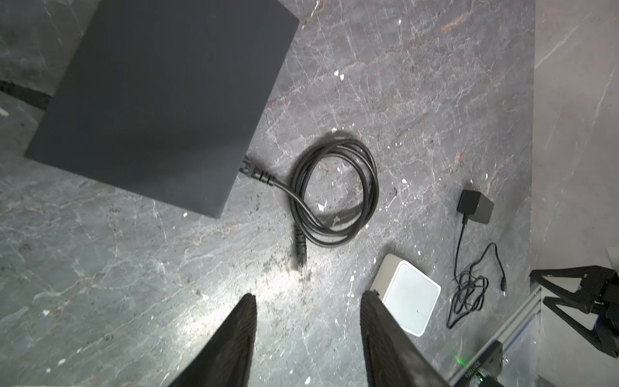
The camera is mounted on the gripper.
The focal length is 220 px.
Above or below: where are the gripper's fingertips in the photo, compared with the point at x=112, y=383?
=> Above.
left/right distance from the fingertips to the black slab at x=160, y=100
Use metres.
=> Left 0.091 metres.
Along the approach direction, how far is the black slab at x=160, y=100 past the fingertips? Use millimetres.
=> Approx. 83 millimetres.
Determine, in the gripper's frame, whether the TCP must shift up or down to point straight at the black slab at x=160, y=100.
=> Up.
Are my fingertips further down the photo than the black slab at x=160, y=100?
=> Yes.
